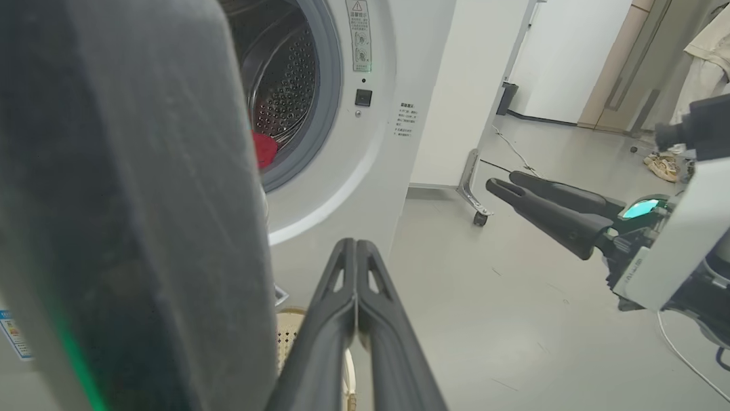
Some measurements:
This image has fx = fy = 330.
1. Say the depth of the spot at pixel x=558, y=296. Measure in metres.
0.887m
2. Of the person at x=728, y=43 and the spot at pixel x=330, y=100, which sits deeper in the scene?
The person at x=728, y=43
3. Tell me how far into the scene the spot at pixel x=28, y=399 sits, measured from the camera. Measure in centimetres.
43.6cm
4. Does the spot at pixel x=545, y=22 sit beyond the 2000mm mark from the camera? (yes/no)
Yes
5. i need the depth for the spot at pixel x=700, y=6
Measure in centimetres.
279.3cm
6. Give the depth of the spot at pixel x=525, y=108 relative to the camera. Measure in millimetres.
3171mm
